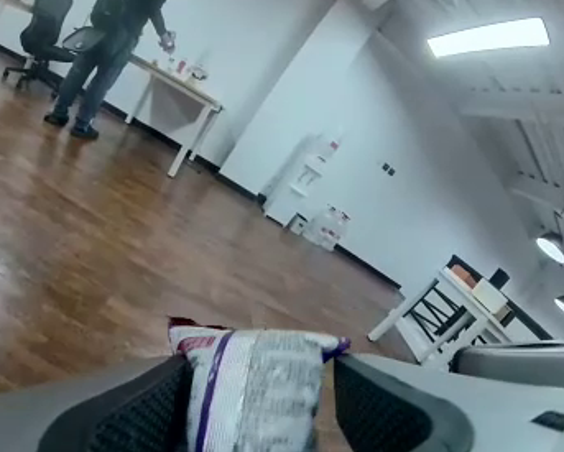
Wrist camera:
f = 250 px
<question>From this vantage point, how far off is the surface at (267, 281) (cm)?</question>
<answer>156.4 centimeters</answer>
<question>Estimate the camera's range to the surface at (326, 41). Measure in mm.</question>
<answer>2391 millimeters</answer>
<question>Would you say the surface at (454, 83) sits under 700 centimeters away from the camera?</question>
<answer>yes</answer>
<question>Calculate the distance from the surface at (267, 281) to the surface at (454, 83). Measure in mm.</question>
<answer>3647 millimeters</answer>
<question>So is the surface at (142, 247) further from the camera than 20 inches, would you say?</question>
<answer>yes</answer>
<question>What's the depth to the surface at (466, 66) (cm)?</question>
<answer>245.4 centimeters</answer>
